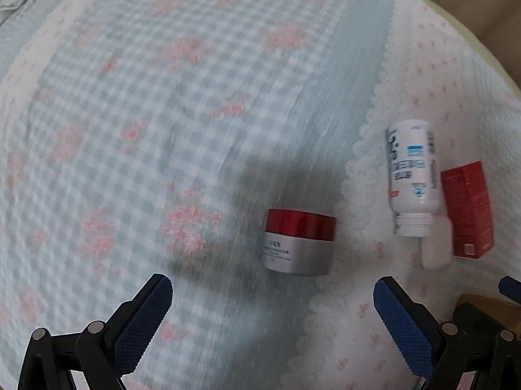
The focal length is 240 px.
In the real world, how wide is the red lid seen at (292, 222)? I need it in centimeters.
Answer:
around 1.6 centimeters
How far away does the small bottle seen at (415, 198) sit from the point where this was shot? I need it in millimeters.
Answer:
around 175 millimeters
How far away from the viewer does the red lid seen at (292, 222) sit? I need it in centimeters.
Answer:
around 14.9 centimeters
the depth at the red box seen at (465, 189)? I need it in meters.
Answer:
around 0.189 meters
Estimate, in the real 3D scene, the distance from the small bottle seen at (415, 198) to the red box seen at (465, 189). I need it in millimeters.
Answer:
around 82 millimeters
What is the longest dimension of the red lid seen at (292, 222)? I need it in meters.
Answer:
around 0.045 meters
